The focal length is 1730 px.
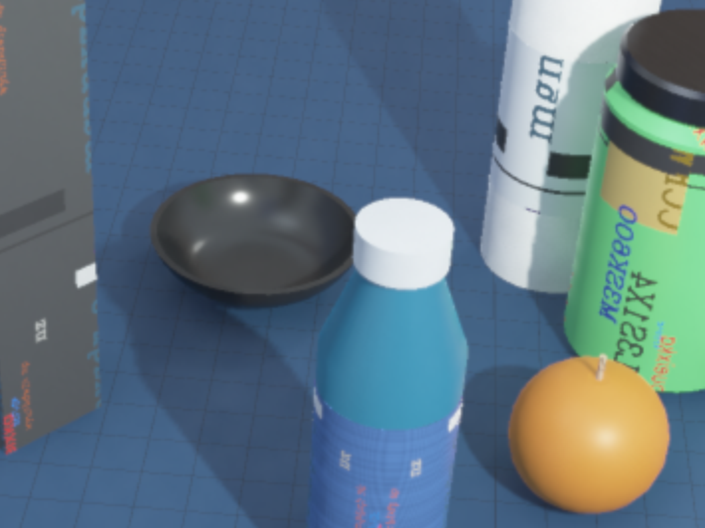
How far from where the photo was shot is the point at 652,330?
68.8 cm

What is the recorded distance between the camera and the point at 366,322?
0.532 m

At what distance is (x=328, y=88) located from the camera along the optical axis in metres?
0.900

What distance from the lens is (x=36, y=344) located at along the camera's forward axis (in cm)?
64.0

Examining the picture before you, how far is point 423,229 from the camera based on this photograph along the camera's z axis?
1.729 ft

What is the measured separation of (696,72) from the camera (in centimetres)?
64.3
